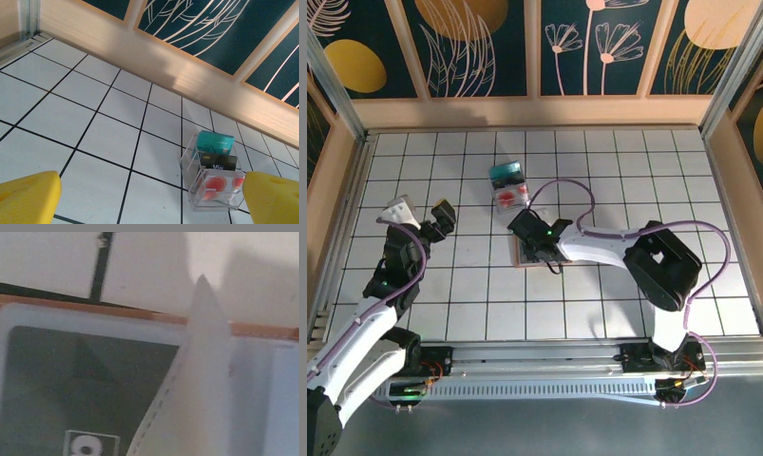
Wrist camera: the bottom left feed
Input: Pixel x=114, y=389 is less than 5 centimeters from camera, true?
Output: no
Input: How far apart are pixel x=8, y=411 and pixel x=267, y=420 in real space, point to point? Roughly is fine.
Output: roughly 8 centimeters
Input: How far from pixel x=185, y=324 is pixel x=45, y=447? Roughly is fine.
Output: roughly 6 centimeters
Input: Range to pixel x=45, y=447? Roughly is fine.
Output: roughly 11 centimeters
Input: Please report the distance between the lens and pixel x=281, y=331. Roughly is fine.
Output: roughly 12 centimeters
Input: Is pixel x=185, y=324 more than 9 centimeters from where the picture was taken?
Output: yes
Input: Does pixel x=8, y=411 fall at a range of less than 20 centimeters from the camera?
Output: yes
